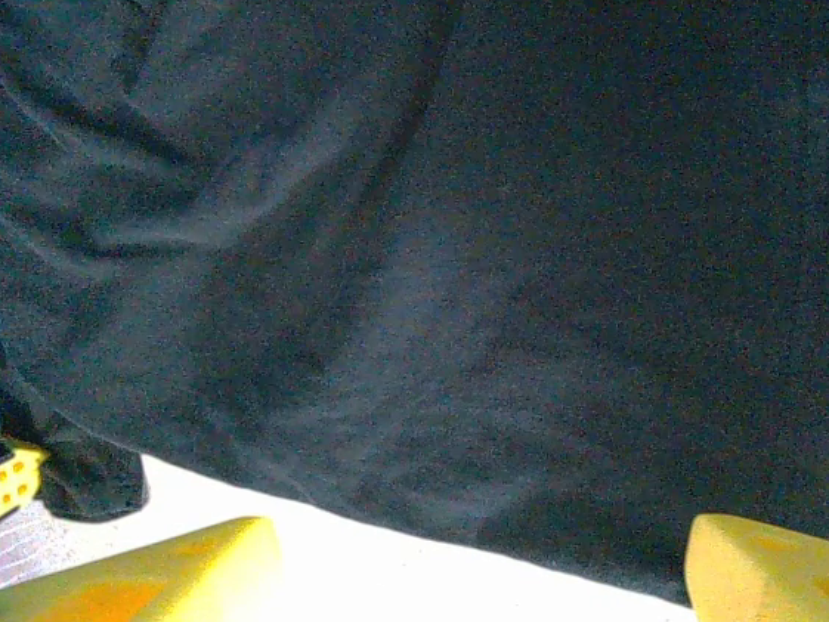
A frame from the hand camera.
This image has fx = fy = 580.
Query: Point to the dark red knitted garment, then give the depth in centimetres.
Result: Not visible.
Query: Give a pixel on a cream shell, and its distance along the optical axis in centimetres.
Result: No cream shell in this image.
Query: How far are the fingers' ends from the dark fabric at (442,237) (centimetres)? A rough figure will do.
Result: 14
